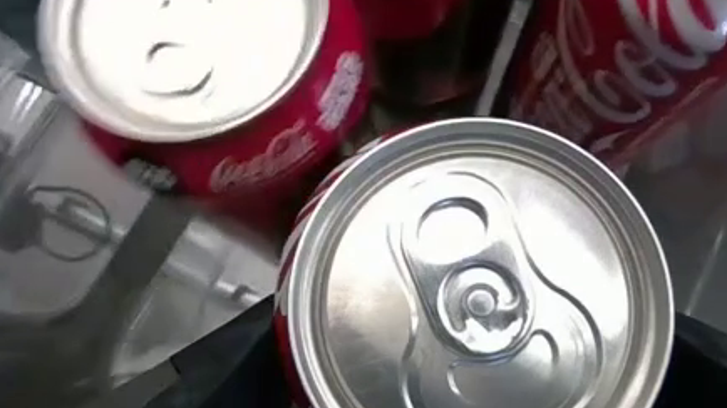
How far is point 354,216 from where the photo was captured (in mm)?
84

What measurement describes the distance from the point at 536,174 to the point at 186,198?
74 millimetres

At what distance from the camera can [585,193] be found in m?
0.082

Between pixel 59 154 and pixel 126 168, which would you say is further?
pixel 59 154

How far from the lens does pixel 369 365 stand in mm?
78

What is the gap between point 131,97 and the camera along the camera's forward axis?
10.5 centimetres

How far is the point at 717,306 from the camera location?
20.6cm

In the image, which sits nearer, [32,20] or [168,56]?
[168,56]

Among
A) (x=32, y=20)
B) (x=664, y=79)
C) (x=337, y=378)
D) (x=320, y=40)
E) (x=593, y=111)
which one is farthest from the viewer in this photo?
(x=32, y=20)

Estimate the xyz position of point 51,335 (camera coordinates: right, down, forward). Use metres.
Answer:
(-0.124, 0.053, 0.224)

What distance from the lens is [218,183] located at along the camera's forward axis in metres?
0.113

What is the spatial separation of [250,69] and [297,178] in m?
0.025

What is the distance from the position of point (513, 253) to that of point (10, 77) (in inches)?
10.18

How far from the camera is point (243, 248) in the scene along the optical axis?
8.89 inches

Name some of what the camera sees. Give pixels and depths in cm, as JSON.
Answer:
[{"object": "red can", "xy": [471, 308], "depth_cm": 7.8}]

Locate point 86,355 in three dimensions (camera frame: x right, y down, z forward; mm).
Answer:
(-109, 60, 221)

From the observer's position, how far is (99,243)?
23.2 cm
